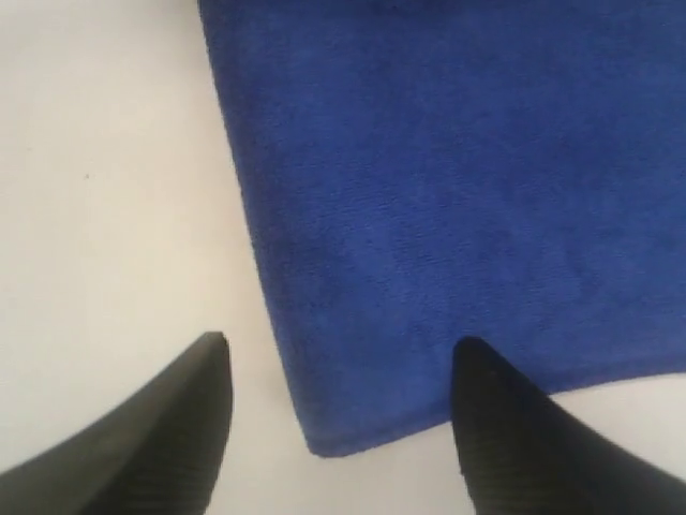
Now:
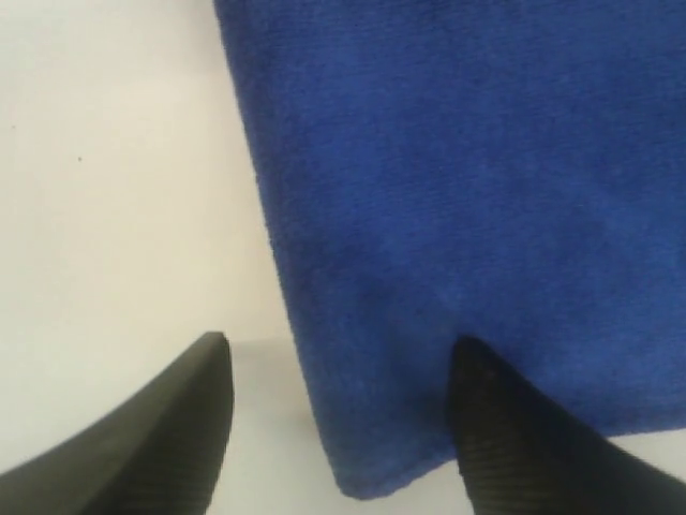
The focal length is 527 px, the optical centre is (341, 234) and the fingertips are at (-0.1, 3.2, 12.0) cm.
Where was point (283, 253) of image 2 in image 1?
[261, 252]
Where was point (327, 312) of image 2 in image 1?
[295, 300]
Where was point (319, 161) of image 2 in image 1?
[292, 180]
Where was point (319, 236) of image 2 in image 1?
[290, 238]
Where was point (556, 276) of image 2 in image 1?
[475, 272]
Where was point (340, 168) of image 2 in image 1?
[308, 186]
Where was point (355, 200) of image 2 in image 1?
[320, 211]
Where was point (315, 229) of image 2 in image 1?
[287, 232]
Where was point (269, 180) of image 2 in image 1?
[251, 194]
